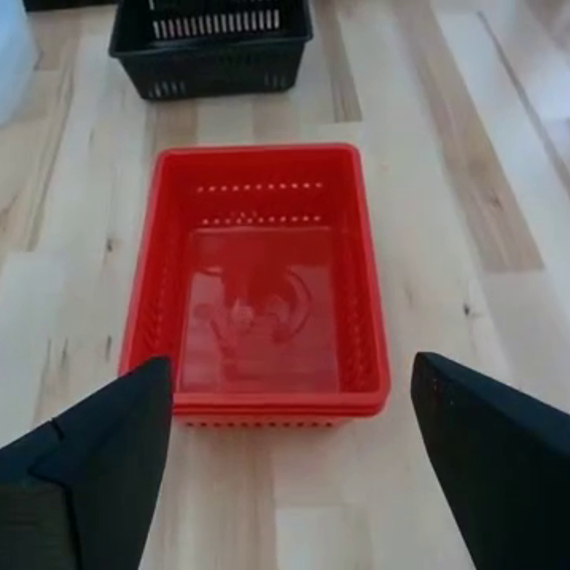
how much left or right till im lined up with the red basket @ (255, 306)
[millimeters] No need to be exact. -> 4 millimetres to the left
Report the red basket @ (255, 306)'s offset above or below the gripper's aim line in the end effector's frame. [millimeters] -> 63 millimetres down
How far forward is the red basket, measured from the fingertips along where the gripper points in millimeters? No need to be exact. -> 197 millimetres
